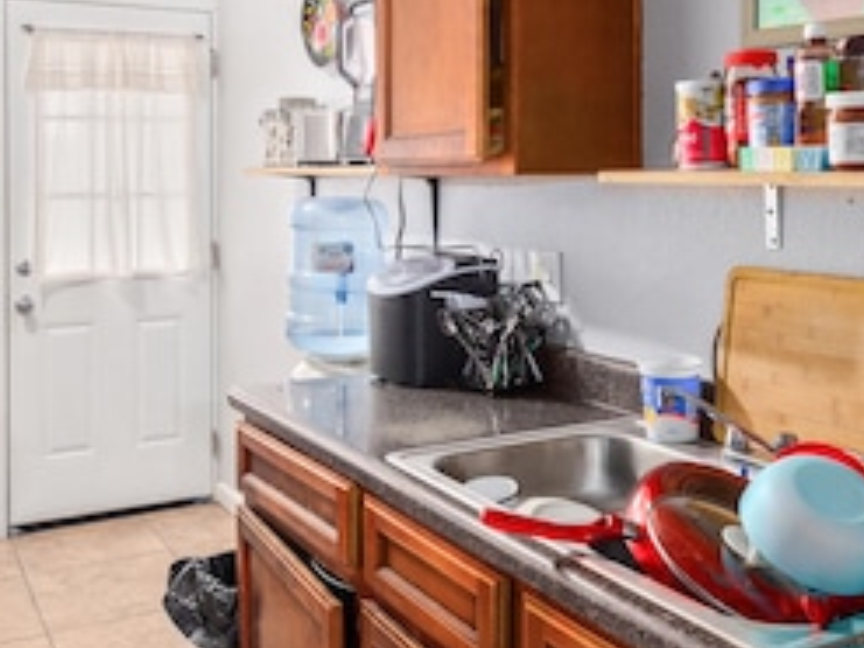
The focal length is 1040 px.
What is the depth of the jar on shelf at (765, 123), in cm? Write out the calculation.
Endpoints: (772, 76), (767, 170)
Physical span: about 14.2 cm
Span in the image = sqrt((772 - 767)^2 + (170 - 76)^2) = 94 px
Distance = focal length * physical span / span in the image = 1040 * 14.2 / 94 = 157.1 cm
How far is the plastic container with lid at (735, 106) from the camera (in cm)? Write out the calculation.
Endpoints: (737, 47), (737, 163)
Physical span: about 18.3 cm
Span in the image = 163 - 47 = 116 px
Distance = focal length * physical span / span in the image = 1040 * 18.3 / 116 = 164.1 cm
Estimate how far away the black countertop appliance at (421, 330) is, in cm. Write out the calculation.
Endpoints: (432, 252), (432, 388)
Physical span: about 30.4 cm
Span in the image = 388 - 252 = 136 px
Distance = focal length * physical span / span in the image = 1040 * 30.4 / 136 = 232.5 cm
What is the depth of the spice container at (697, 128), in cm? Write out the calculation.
Endpoints: (703, 77), (703, 169)
Physical span: about 15.1 cm
Span in the image = 169 - 77 = 92 px
Distance = focal length * physical span / span in the image = 1040 * 15.1 / 92 = 170.7 cm
